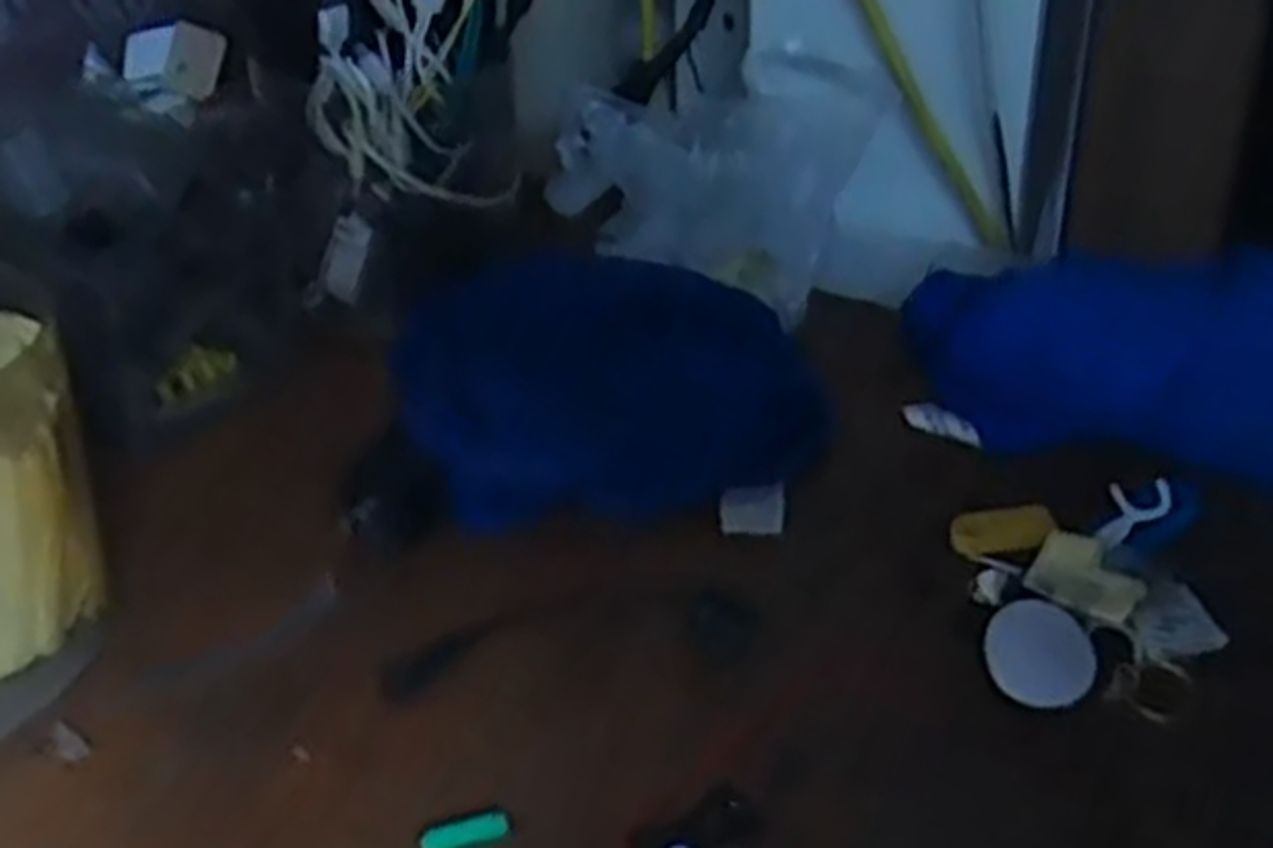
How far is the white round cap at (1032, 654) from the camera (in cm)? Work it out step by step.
Opposite edges: (982, 654), (1097, 654)
True size ≈ 3.9 cm
Apparent size = 1097 - 982 = 115 px
Focal length ≈ 1370 px
Depth = focal length * true size / apparent size = 1370 * 3.9 / 115 = 46.5 cm
